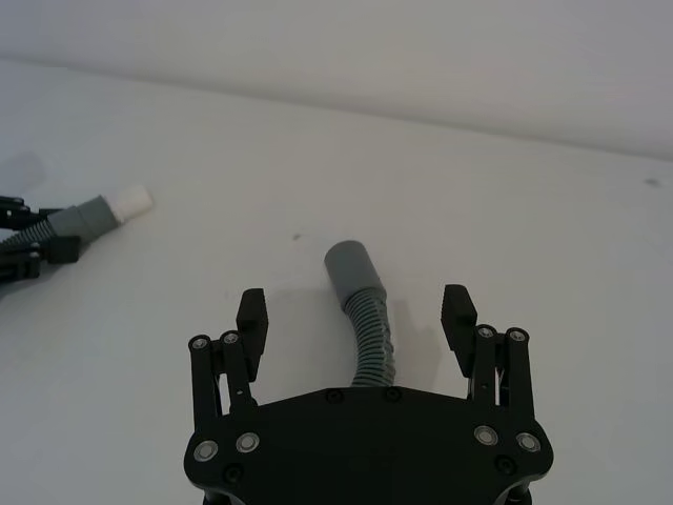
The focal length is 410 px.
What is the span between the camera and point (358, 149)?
0.359 meters

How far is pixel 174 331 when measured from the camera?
0.795 ft

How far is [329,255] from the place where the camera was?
0.247m

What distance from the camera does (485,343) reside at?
146 millimetres

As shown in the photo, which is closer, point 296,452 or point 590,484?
point 296,452

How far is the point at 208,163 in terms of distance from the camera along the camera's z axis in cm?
35.2

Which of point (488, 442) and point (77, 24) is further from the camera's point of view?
point (77, 24)

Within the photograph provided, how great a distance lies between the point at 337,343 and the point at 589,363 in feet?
0.451

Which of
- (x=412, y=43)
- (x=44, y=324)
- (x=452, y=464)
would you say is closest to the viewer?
(x=452, y=464)

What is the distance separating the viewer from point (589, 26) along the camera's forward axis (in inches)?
11.77

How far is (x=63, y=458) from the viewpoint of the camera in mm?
197

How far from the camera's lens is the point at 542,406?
8.12 inches

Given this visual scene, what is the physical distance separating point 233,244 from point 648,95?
33.9cm

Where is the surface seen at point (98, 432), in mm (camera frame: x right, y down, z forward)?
(-121, 91, 205)

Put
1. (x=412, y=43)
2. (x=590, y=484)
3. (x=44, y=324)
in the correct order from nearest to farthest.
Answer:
(x=590, y=484)
(x=44, y=324)
(x=412, y=43)

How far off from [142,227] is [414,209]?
0.659 feet

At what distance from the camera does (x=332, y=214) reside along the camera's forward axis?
30.7 cm

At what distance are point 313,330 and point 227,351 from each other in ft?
0.318

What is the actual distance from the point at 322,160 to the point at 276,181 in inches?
1.82

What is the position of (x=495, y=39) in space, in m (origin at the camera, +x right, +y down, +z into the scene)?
(0.124, -0.168, 0.324)

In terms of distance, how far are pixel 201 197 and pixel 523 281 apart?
0.241 meters

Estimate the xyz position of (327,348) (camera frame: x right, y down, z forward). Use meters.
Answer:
(-0.006, 0.054, 0.230)

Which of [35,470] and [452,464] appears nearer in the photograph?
[452,464]
